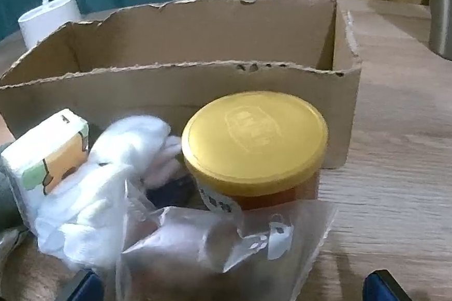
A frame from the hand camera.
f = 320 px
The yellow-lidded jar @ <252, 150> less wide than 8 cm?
yes

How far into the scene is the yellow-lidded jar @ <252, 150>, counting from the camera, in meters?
It's about 0.116 m away.

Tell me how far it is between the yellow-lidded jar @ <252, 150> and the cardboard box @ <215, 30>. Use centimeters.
About 16.7 cm.

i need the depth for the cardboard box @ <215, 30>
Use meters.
It's about 0.239 m away.

